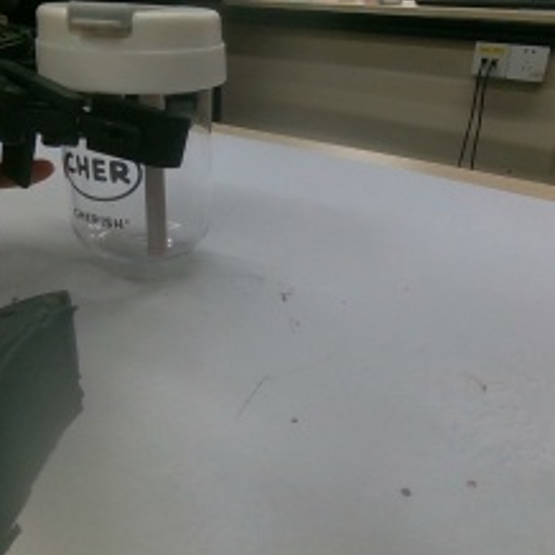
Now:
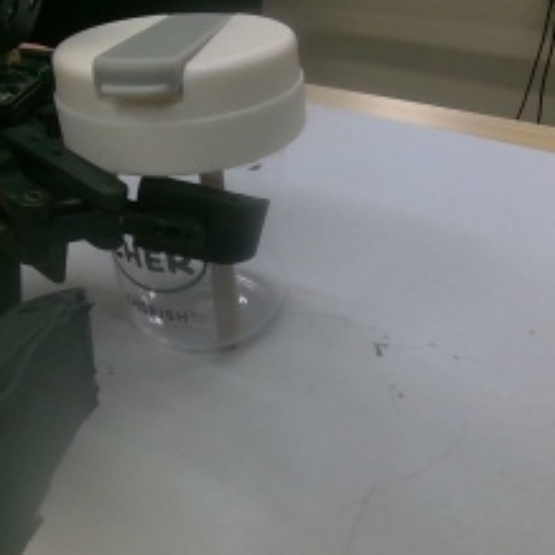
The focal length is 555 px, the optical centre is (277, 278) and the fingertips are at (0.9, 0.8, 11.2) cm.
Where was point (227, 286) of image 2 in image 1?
[159, 202]
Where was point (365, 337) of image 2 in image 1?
[274, 287]
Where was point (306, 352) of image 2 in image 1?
[226, 299]
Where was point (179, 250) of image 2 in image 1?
[119, 149]
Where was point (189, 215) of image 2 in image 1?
[130, 122]
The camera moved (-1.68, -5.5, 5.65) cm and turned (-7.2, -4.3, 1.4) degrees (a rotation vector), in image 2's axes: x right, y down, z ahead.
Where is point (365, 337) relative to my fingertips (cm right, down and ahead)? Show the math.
Match in image 1: (274, 287)
Lens distortion: small
Corrected for the turn = (274, 287) rotated by (7.2, 4.3, -1.4) degrees = (315, 216)
Parallax in y = 216 - 337 = -121 px
Pixels from centre = 216 - 278 = -62 px
Depth = (focal length * move down - pixels from centre * move ahead) / parallax = (555 * (-5.5) - (-62) * 5.65) / (-121) = (-3052.5 - (-350.3)) / (-121) = -2702.2 / (-121) = 22.3 cm
Right of the camera = (x - centre x) * depth / focal length = (365 - 277) * 22.3 / 555 = 3.5 cm
Down from the camera = (y - centre y) * depth / focal length = (337 - 278) * 22.3 / 555 = 2.4 cm
From the fingertips = (right, down, depth) - fingertips = (3.5, 2.4, 22.3) - (0.9, 0.8, 11.2) = (2.6, 1.6, 11.1) cm
Between the fingers? no
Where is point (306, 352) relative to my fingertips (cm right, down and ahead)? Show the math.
Match in image 1: (226, 299)
Lens distortion: small
Corrected for the turn = (226, 299) rotated by (7.2, 4.3, -1.4) degrees = (267, 230)
Parallax in y = 230 - 352 = -122 px
Pixels from centre = 230 - 278 = -48 px
Depth = (focal length * move down - pixels from centre * move ahead) / parallax = (555 * (-5.5) - (-48) * 5.65) / (-122) = (-3052.5 - (-271.2)) / (-122) = -2781.3 / (-122) = 22.8 cm
Right of the camera = (x - centre x) * depth / focal length = (306 - 277) * 22.8 / 555 = 1.2 cm
Down from the camera = (y - centre y) * depth / focal length = (352 - 278) * 22.8 / 555 = 3.0 cm
From the fingertips = (right, down, depth) - fingertips = (1.2, 3.0, 22.8) - (0.9, 0.8, 11.2) = (0.3, 2.2, 11.6) cm
Between the fingers? no
